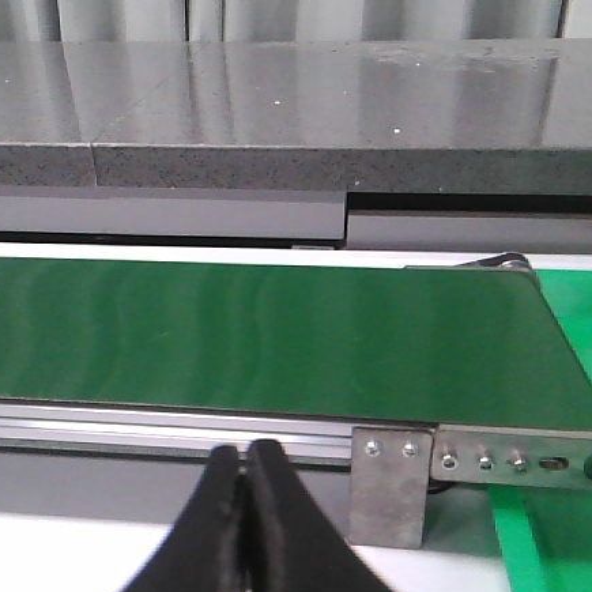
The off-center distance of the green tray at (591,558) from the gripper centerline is 153 mm right.
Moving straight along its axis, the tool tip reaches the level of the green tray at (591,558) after 148 mm.
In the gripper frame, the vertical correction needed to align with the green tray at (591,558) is 139 mm down.
